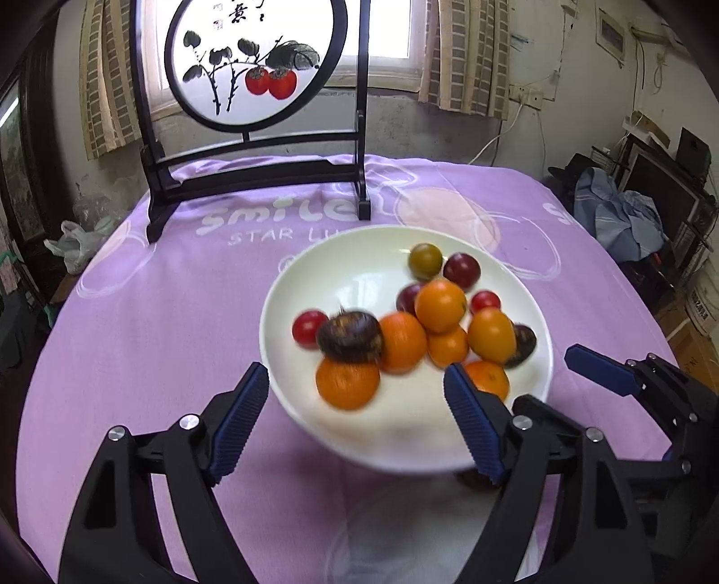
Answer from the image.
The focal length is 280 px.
Question: How far does the camera sit from the round white ceramic plate at column 315, row 274? I need it in centimeters.
Answer: 26.9

Question: Estimate the distance between the camera and the spot at column 254, row 189. I need it in centimeters.
Answer: 39.8

Question: How far away from the viewer does the spot at column 165, row 219 sit? I need it in centimeters.
Answer: 37.8

Question: need distance the spot at column 254, row 189 to the dark brown wrinkled fruit at column 351, row 342
I need it in centimeters.
Answer: 34.5

Question: What distance is the dark brown wrinkled fruit at column 351, row 342 from the camera at? I need it in centimeters.
Answer: 16.5

Question: Tell me the distance from the camera to the spot at column 470, row 262. I need it in centimeters.
Answer: 25.9

